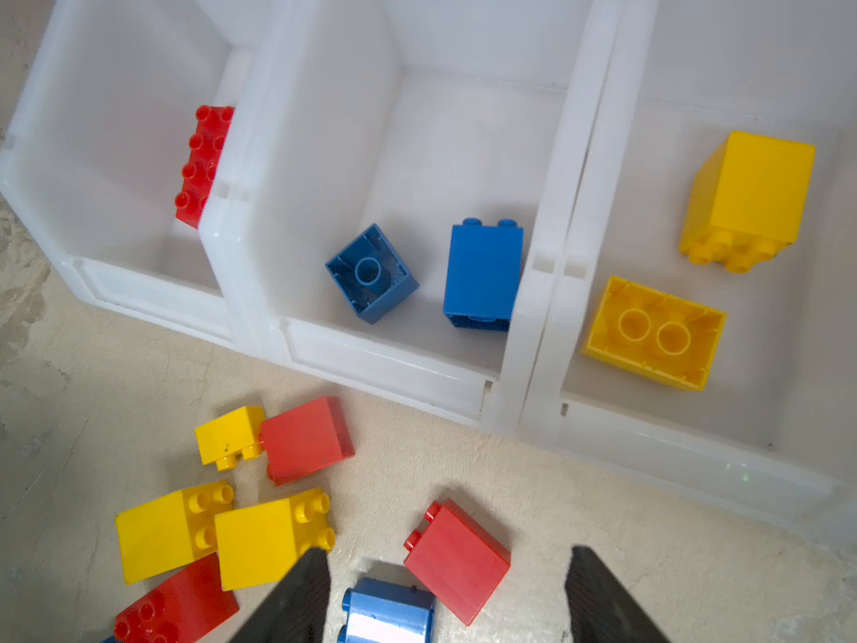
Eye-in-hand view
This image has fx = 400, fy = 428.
If the robot picked up the square yellow brick at pixel (752, 183), would it need to carry it left or right to reach the small blue plastic studded brick at pixel (386, 633)? Answer: left
Measured from the small blue plastic studded brick at pixel (386, 633), is the square yellow brick at pixel (752, 183) up or down in the camera frame? Answer: up
